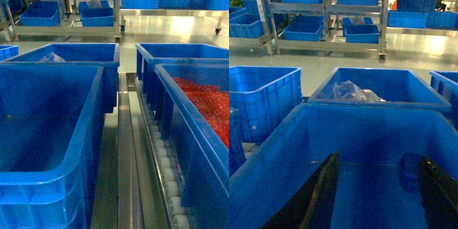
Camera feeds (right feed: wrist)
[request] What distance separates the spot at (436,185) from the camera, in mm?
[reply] 73 millimetres.
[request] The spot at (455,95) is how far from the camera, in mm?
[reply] 618 millimetres.
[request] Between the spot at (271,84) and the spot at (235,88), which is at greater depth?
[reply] The spot at (235,88).
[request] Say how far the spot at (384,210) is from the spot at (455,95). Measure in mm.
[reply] 465 millimetres.
